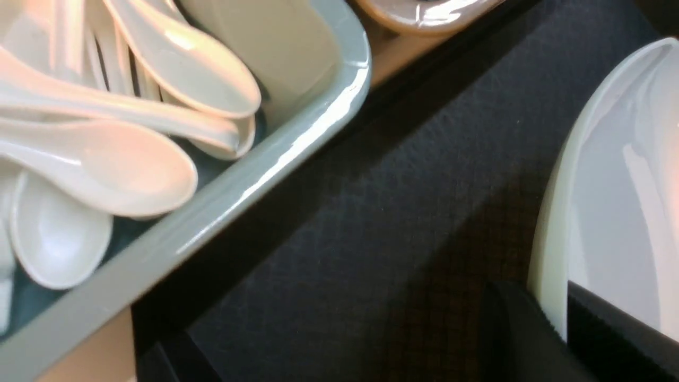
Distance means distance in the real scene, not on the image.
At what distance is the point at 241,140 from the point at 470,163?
0.434 feet

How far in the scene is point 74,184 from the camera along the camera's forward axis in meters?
0.209

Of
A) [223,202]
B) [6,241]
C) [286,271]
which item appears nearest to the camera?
[223,202]

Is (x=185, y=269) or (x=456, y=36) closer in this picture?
(x=185, y=269)

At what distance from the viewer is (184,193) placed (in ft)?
0.700

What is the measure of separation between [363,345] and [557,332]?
6.38 inches

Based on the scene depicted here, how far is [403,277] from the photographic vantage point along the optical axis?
258 millimetres

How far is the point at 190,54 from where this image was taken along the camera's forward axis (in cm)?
23.5

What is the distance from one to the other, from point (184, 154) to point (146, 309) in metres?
0.076

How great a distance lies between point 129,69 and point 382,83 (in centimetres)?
12.7

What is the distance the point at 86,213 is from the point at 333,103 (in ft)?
0.409

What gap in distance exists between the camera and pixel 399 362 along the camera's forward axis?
24.8 cm

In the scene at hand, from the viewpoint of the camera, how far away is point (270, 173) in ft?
0.545

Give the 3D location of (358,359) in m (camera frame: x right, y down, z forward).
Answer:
(0.008, 0.083, 0.244)

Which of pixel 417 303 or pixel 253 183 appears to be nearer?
pixel 253 183

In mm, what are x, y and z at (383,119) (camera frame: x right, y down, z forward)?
(24, -44, 274)

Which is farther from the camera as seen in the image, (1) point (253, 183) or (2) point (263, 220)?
(2) point (263, 220)

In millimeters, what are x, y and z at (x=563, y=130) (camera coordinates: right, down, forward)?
(137, -41, 298)

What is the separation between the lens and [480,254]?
27.0cm

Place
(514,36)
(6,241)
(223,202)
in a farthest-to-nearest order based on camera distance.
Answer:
(514,36)
(6,241)
(223,202)

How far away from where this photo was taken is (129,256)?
0.495ft

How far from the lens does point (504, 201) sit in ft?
0.916

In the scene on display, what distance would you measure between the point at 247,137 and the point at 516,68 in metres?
0.175
